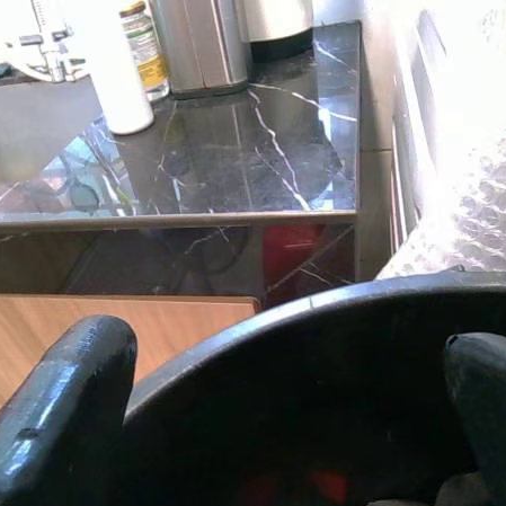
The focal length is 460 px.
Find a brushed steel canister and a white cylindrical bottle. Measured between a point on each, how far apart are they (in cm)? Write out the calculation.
Brushed steel canister: pixel (201, 46), depth ~ 58.3 cm
White cylindrical bottle: pixel (117, 80), depth ~ 53.6 cm
Offset in the image plane ~ 11.2 cm
Depth offset = 58.3 - 53.6 = 4.7 cm
Straight-line distance = sqrt(offset in the image plane**2 + depth offset**2) = sqrt(11.2**2 + 4.7**2) = 12.1 cm
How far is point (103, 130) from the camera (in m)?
0.587
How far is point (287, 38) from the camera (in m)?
0.648
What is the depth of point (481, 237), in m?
0.174
